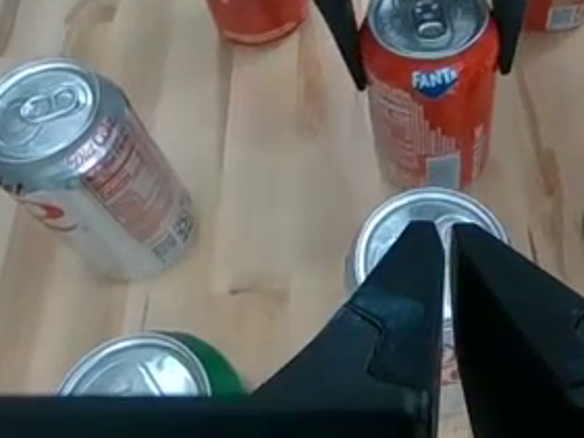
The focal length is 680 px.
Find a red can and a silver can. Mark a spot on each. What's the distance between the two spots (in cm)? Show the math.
Red can: at (427, 32), depth ~ 29.5 cm
Silver can: at (71, 156), depth ~ 28.2 cm
Gap across the image ~ 15.9 cm
Depth gap = 29.5 - 28.2 = 1.3 cm
Distance = sqrt(gap across the image**2 + depth gap**2) = sqrt(15.9**2 + 1.3**2) = 16.0 cm
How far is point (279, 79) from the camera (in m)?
0.442
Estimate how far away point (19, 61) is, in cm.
46.7
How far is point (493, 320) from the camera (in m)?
0.078
